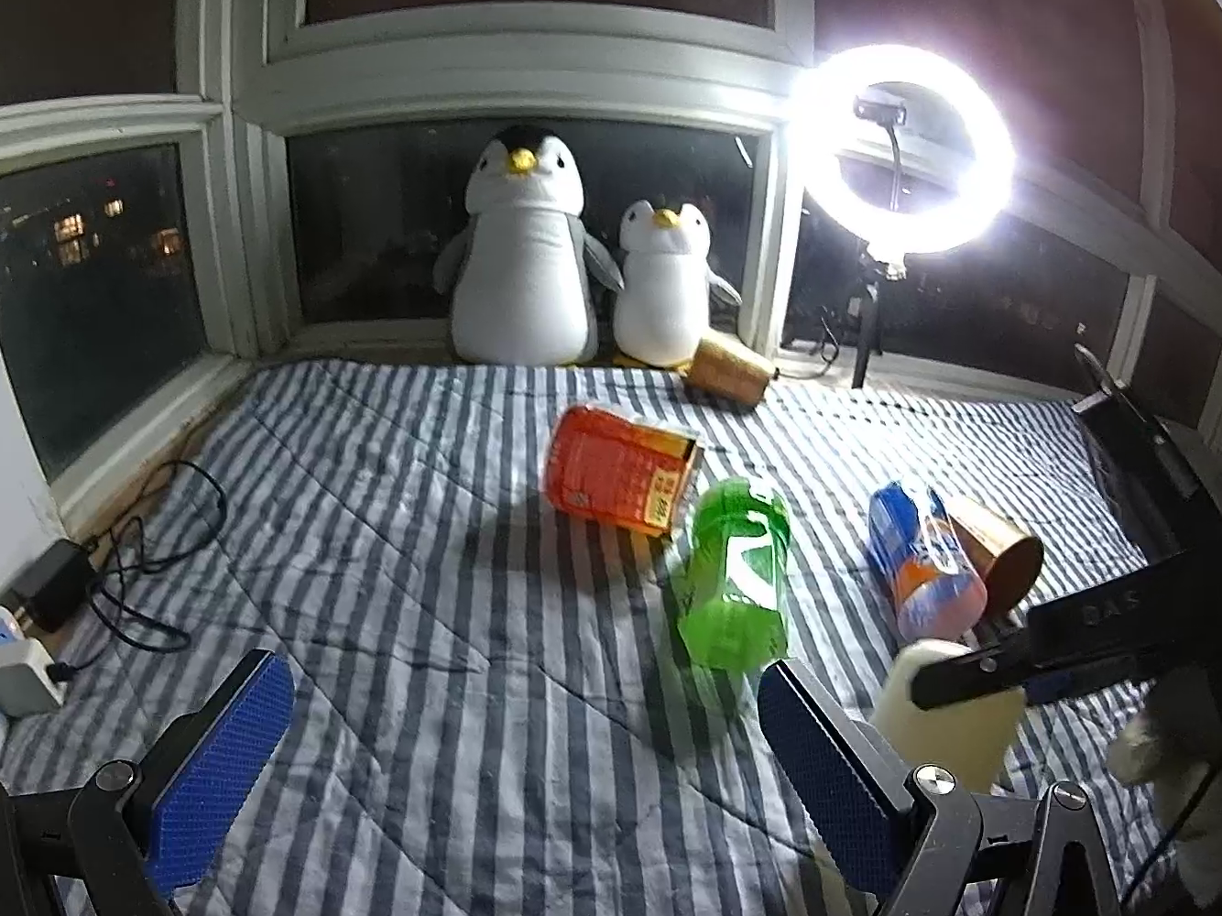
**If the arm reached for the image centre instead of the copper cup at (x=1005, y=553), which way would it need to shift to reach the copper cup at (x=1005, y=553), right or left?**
right

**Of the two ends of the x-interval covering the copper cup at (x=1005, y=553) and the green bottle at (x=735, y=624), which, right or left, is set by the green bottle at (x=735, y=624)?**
left

